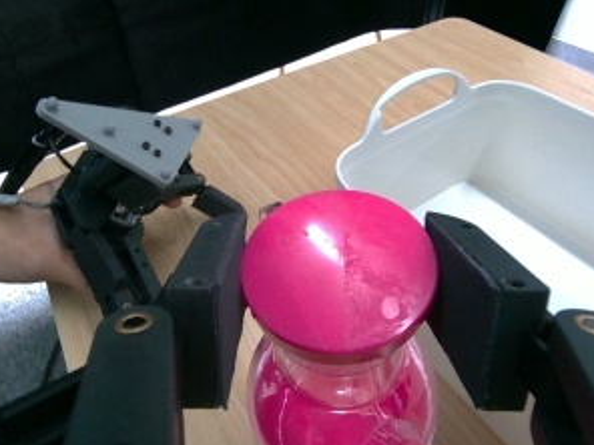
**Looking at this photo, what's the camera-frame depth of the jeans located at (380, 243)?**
Not visible.

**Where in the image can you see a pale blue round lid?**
Not in view.

